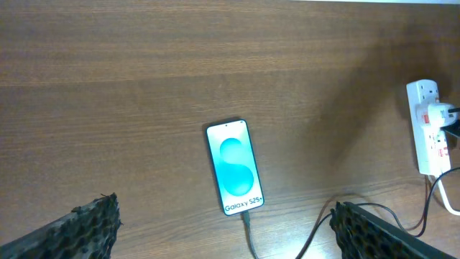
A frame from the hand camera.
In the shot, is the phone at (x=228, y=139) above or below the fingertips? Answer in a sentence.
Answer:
The phone at (x=228, y=139) appears above the fingertips in the shot.
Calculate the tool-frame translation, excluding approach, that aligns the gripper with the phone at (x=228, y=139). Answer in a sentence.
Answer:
The gripper should go 0.3 cm to the left and 12.4 cm down.
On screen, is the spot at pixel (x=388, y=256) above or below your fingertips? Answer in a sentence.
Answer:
In the picture, the spot at pixel (x=388, y=256) is below the fingertips.
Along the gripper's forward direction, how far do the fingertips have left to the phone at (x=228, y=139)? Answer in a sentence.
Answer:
Ignoring sideways offset, the phone at (x=228, y=139) is ahead of the fingertips along the approach axis by 29.2 cm.
